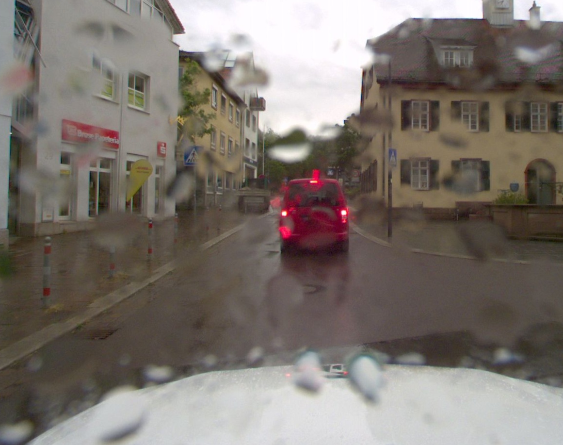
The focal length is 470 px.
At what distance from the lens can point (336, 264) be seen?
33.6 ft

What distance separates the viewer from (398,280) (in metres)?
7.83

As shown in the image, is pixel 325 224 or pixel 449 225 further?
pixel 449 225

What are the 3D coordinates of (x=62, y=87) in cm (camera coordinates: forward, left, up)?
(1637, 716, 450)

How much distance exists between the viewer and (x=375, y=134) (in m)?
25.3

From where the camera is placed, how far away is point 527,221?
13.8 meters

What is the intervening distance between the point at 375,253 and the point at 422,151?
14.0m

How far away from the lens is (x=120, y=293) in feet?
27.1

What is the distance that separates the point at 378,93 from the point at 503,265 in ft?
57.0

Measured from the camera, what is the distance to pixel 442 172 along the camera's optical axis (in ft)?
77.2

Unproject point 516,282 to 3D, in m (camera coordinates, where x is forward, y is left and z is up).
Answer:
(7.35, -3.85, -0.96)

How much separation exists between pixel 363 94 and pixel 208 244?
76.4 feet

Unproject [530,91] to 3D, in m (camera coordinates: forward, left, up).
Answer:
(22.92, -13.20, 6.76)

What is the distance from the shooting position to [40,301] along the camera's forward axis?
21.4ft

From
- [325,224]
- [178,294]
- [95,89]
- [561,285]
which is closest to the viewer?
[561,285]

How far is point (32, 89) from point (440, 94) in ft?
59.5

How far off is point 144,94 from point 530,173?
73.8 ft

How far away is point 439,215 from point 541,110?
7.81 m

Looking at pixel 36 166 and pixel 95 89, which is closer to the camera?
pixel 36 166

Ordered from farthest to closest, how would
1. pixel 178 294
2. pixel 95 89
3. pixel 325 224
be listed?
pixel 95 89 → pixel 178 294 → pixel 325 224

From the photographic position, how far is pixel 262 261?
11.1 metres

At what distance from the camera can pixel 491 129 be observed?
23.2 m

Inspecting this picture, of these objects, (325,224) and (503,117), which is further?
(503,117)
